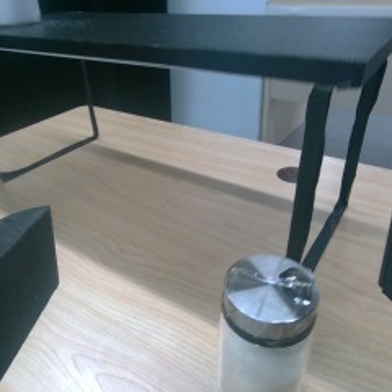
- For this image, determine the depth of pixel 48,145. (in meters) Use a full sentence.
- Pixel 48,145 appears at a camera distance of 0.809 m.
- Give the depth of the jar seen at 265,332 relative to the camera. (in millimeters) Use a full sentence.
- The camera is separated from the jar seen at 265,332 by 213 mm.
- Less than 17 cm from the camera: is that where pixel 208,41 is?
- No
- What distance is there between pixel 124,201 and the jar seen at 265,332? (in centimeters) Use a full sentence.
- A string stretched from pixel 124,201 to the jar seen at 265,332 would measure 42.9 cm.
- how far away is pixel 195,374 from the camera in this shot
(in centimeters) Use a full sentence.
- The camera sees pixel 195,374 at a depth of 33.7 cm.
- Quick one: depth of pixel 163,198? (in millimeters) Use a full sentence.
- Pixel 163,198 lies at roughly 612 mm from the camera.
